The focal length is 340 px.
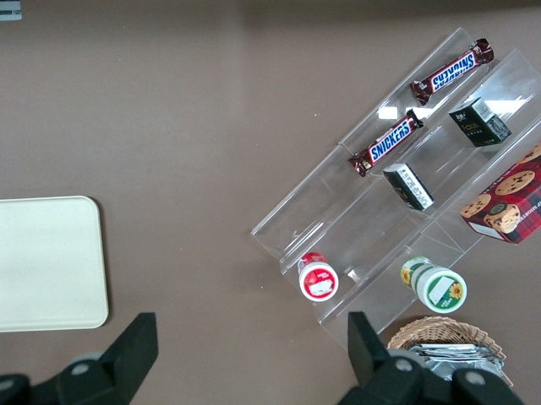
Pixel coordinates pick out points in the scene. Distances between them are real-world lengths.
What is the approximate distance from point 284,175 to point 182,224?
20.6cm

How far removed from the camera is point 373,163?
0.533 meters

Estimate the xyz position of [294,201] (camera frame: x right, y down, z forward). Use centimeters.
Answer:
(3.4, 0.2, 60.7)

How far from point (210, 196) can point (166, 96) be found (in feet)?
0.625

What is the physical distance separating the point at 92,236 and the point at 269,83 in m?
0.421

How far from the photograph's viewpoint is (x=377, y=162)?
55.5 cm

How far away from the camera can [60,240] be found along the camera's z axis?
613 mm

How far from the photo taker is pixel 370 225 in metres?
0.611

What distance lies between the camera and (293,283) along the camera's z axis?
2.006 feet

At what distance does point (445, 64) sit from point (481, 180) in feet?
0.749

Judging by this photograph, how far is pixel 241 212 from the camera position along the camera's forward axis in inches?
24.02

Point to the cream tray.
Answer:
(46, 262)

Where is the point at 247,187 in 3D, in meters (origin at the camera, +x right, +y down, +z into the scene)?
(-0.051, -0.022, 0.606)

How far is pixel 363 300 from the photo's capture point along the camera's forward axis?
0.547 m

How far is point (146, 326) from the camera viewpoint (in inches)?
5.14
